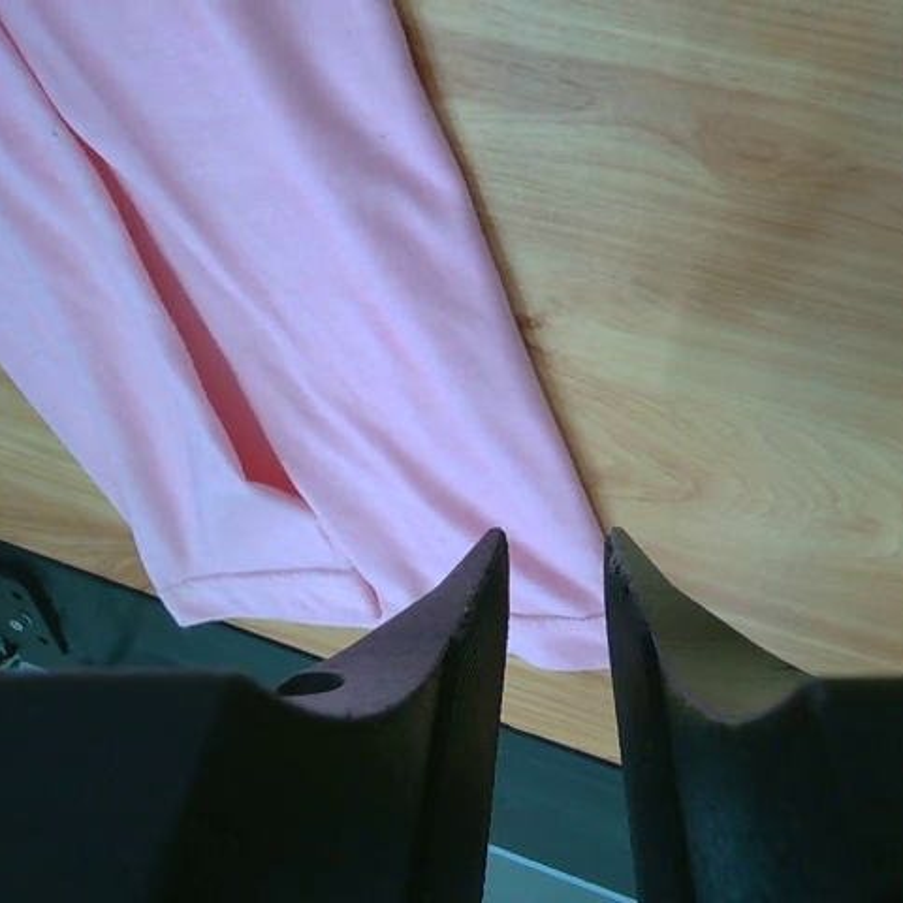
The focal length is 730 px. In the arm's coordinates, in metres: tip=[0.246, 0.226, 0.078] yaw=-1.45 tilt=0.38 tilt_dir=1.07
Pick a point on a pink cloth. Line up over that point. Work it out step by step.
Pink cloth: at (237, 290)
Spot straight below the gripper: (630, 388)
Gap right in the picture ≈ -0.120 m
Gap up in the picture ≈ 0.013 m
Picture right, in the arm's axes = (cos(yaw), sin(yaw)) = (cos(-1.45), sin(-1.45)) = (0.121, -0.993)
Picture up, in the arm's axes = (-sin(yaw), cos(yaw)) = (0.993, 0.121)
Move = gap right * picture right + gap up * picture up = -0.120 * (0.121, -0.993) + 0.013 * (0.993, 0.121) = (-0.002, 0.121) m
New position = tip + move = (0.246, 0.226) + (-0.002, 0.121) = (0.244, 0.347) m
Length of the move = sqrt((-0.002)^2 + 0.121^2) = 0.121 m
Lined up to begin with (within 0.02 m)? 0.121 >= 0.02, so no
